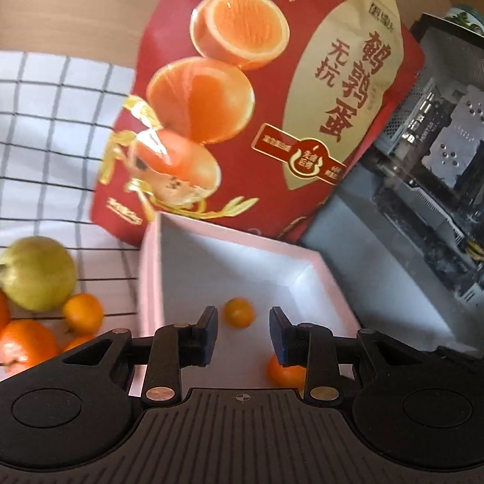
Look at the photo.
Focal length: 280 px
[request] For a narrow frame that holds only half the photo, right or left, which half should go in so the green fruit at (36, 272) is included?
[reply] left
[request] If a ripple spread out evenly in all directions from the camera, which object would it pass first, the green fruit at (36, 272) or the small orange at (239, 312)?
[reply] the green fruit
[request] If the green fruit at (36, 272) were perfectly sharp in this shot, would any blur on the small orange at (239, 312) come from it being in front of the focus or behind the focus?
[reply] behind the focus
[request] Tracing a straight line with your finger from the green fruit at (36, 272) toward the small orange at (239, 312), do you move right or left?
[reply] right
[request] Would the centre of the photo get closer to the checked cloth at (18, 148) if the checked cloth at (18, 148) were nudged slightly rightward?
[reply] yes
